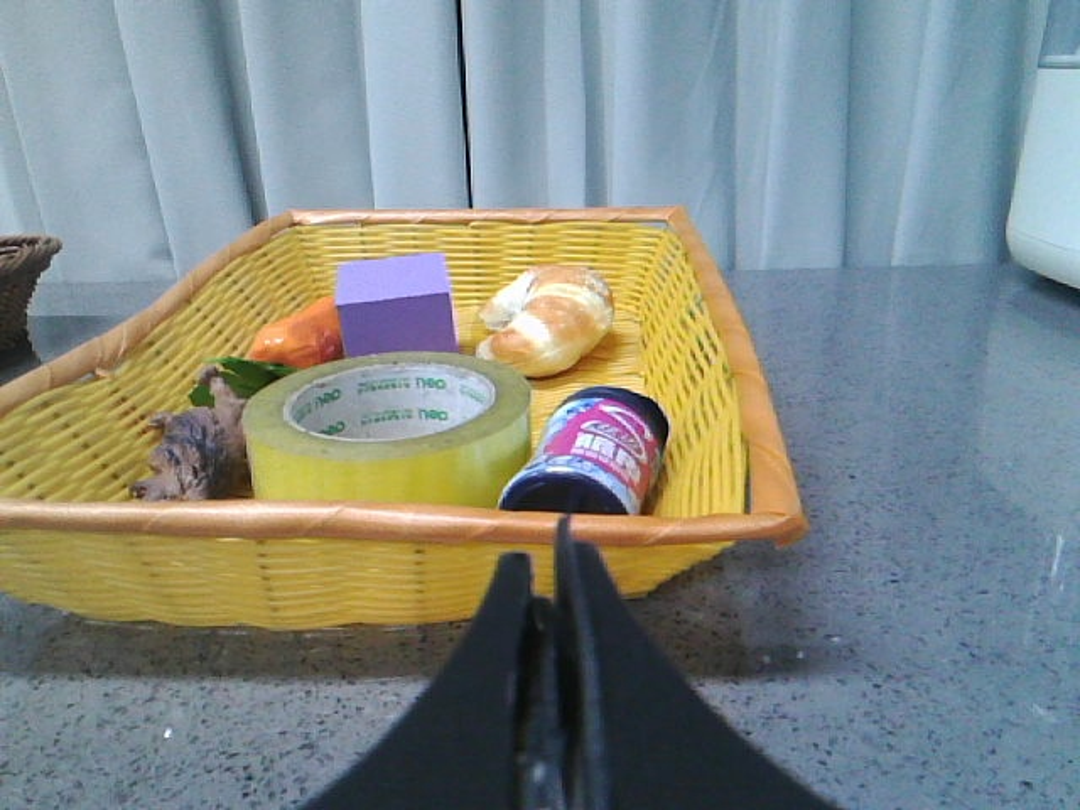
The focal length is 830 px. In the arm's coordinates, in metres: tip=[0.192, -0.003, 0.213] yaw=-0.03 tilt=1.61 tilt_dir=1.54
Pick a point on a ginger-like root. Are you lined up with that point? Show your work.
Ginger-like root: pixel (191, 453)
Where the gripper would land if lowered vertically: below the image
Error right in the image ≈ -0.146 m
Error up in the image ≈ 0.206 m
Image right, in the arm's axes = (cos(yaw), sin(yaw)) = (cos(-0.03), sin(-0.03)) = (1.000, -0.030)
Image up, in the arm's axes = (-sin(yaw), cos(yaw)) = (0.030, 1.000)
Move = error right · image right + error up · image up = -0.146 · (1.000, -0.030) + 0.206 · (0.030, 1.000) = (-0.140, 0.210) m
Goal = tip + move = (0.192, -0.003) + (-0.140, 0.210) = (0.052, 0.207) m
Length of the move = √((-0.140)² + 0.210²) = 0.252 m
Lined up (within 0.02 m)? 0.252 ≥ 0.02, so no
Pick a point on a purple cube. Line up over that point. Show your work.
Purple cube: pixel (397, 302)
Where the gripper would land if lowered vertically: below the image
Error right in the image ≈ -0.082 m
Error up in the image ≈ 0.327 m
Image right, in the arm's axes = (cos(yaw), sin(yaw)) = (cos(-0.03), sin(-0.03)) = (1.000, -0.030)
Image up, in the arm's axes = (-sin(yaw), cos(yaw)) = (0.030, 1.000)
Move = error right · image right + error up · image up = -0.082 · (1.000, -0.030) + 0.327 · (0.030, 1.000) = (-0.072, 0.329) m
Goal = tip + move = (0.192, -0.003) + (-0.072, 0.329) = (0.120, 0.326) m
Length of the move = √((-0.072)² + 0.329²) = 0.337 m
Already lined up (within 0.02 m)? 0.337 ≥ 0.02, so no
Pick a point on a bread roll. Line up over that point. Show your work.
Bread roll: pixel (544, 319)
Where the gripper would land if lowered vertically: below the image
Error right in the image ≈ -0.005 m
Error up in the image ≈ 0.344 m
Image right, in the arm's axes = (cos(yaw), sin(yaw)) = (cos(-0.03), sin(-0.03)) = (1.000, -0.030)
Image up, in the arm's axes = (-sin(yaw), cos(yaw)) = (0.030, 1.000)
Move = error right · image right + error up · image up = -0.005 · (1.000, -0.030) + 0.344 · (0.030, 1.000) = (0.005, 0.344) m
Goal = tip + move = (0.192, -0.003) + (0.005, 0.344) = (0.197, 0.341) m
Length of the move = √(0.005² + 0.344²) = 0.344 m
Already lined up (within 0.02 m)? 0.344 ≥ 0.02, so no
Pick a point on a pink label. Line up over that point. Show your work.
Pink label: pixel (591, 453)
Where the gripper would land if lowered vertically: below the image
Error right in the image ≈ 0.011 m
Error up in the image ≈ 0.162 m
Image right, in the arm's axes = (cos(yaw), sin(yaw)) = (cos(-0.03), sin(-0.03)) = (1.000, -0.030)
Image up, in the arm's axes = (-sin(yaw), cos(yaw)) = (0.030, 1.000)
Move = error right · image right + error up · image up = 0.011 · (1.000, -0.030) + 0.162 · (0.030, 1.000) = (0.016, 0.162) m
Goal = tip + move = (0.192, -0.003) + (0.016, 0.162) = (0.208, 0.159) m
Length of the move = √(0.016² + 0.162²) = 0.163 m
Already lined up (within 0.02 m)? 0.163 ≥ 0.02, so no
